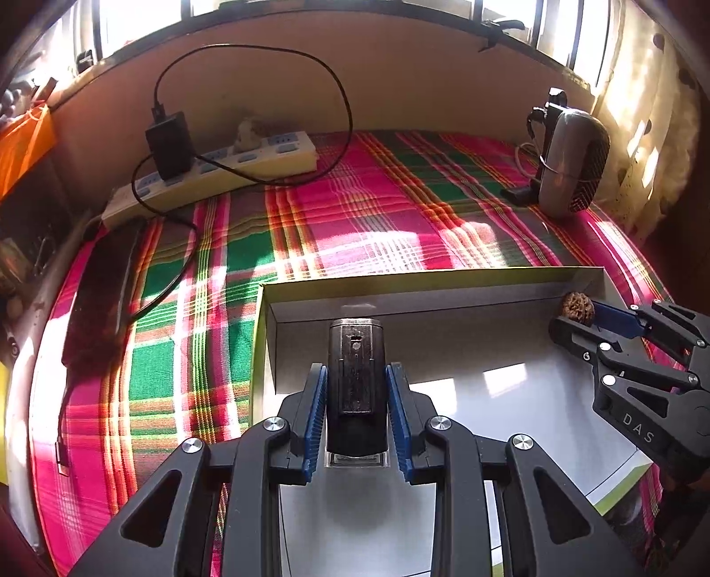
Please tell me the depth of the black gadget at pixel (356, 378) as seen from the camera. A rough figure will do. Write numbers in words.
eleven centimetres
Please compare the surface at (282, 207) and the surface at (404, 357) and say which is nearer to the camera.
the surface at (404, 357)
What is the distance between the black gadget at pixel (356, 378) and the surface at (190, 194), measured point to point? A rough figure will do. Write numbers in words.
twenty-five centimetres
